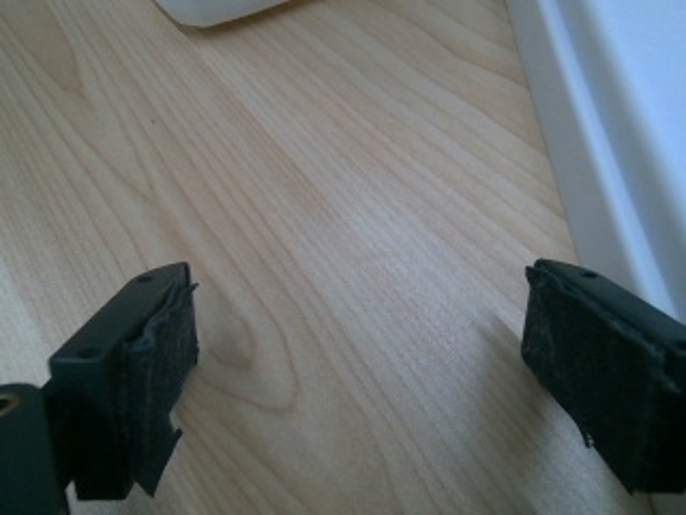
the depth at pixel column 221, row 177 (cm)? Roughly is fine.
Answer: 13cm
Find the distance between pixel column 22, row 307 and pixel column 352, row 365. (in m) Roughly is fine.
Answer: 0.08m
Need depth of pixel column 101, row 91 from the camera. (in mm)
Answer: 140mm
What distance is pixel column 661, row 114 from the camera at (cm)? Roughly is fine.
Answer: 11cm
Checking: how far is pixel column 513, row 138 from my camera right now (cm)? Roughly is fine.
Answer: 14cm
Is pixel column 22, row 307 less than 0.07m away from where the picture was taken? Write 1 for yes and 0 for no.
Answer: 0
